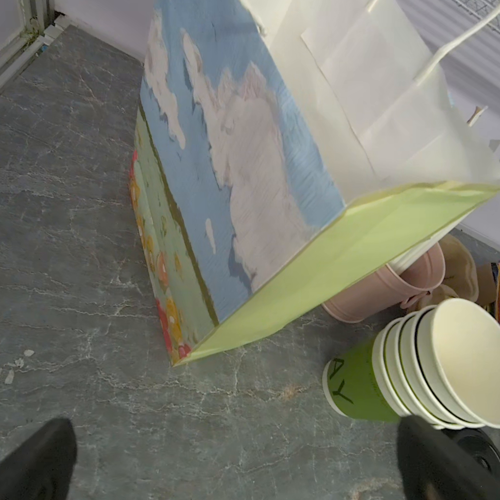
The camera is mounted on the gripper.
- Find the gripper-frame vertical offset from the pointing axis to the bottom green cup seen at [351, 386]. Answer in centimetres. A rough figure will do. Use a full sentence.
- For the arm to point straight at the bottom green cup seen at [351, 386], its up/down shift in the gripper's own frame is 17 centimetres down.
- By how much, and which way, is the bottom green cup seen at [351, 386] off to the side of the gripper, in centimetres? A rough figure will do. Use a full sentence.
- The off-center distance of the bottom green cup seen at [351, 386] from the gripper centerline is 12 centimetres right.
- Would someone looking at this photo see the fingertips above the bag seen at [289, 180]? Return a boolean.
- False.
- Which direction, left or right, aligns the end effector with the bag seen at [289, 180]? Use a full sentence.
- Relative to the gripper, the bag seen at [289, 180] is on the right.
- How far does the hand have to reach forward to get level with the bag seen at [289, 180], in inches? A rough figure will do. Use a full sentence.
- The axial distance from the jaws to the bag seen at [289, 180] is 2 inches.
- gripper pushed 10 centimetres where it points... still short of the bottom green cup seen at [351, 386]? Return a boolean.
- true
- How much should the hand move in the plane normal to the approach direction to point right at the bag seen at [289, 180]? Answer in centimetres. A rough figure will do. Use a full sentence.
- In the gripper's frame, pointing the fingers straight at the bag seen at [289, 180] calls for a shift of 2 centimetres right and 6 centimetres up.
